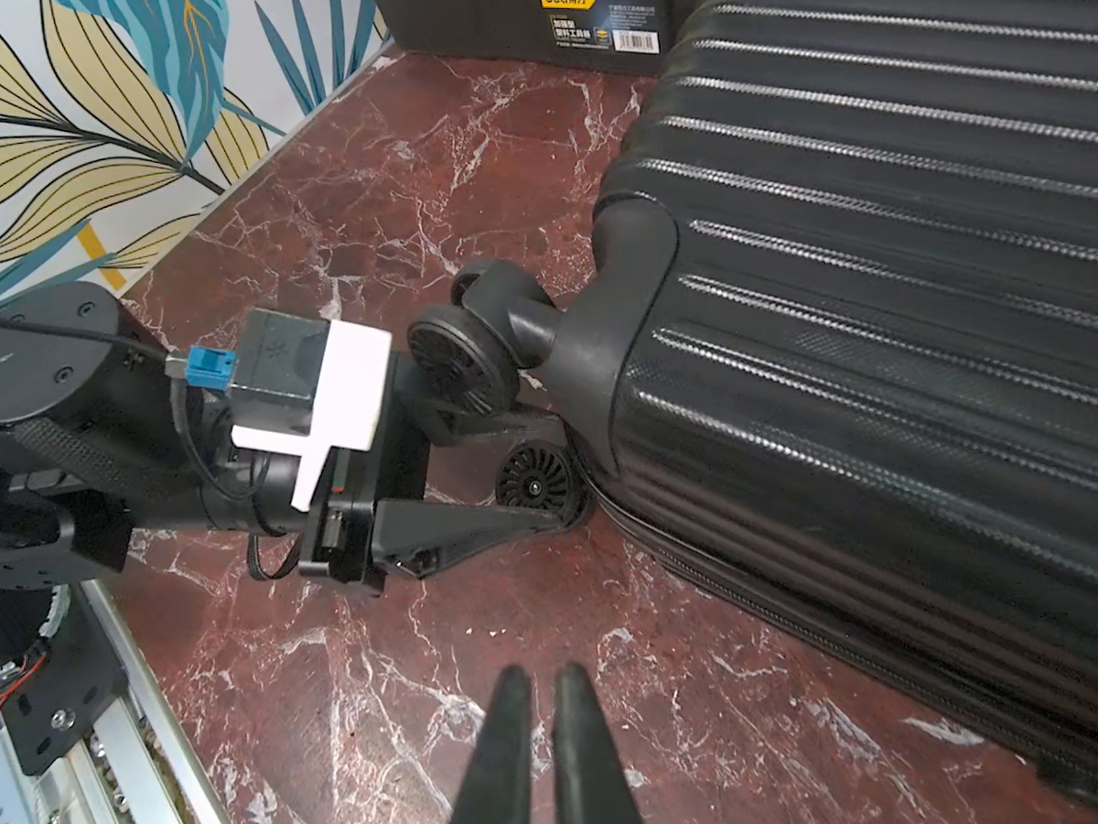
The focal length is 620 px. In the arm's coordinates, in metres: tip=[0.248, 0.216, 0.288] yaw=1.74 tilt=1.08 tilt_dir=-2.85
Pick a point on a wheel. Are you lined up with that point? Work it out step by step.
Wheel: pixel (463, 361)
Where the gripper would land if it went straight down: (656, 769)
Error right in the picture ≈ -0.051 m
Error up in the picture ≈ 0.121 m
Picture right, in the arm's axes = (cos(yaw), sin(yaw)) = (cos(1.74), sin(1.74)) = (-0.168, 0.986)
Picture up, in the arm's axes = (-sin(yaw), cos(yaw)) = (-0.986, -0.168)
Move = error right × picture right + error up × picture up = -0.051 × (-0.168, 0.986) + 0.121 × (-0.986, -0.168) = (-0.111, -0.071) m
Target = tip + move = (0.248, 0.216) + (-0.111, -0.071) = (0.137, 0.145) m
Distance to move = √((-0.111)² + (-0.071)²) = 0.132 m
Lined up (within 0.02 m)? 0.132 ≥ 0.02, so no
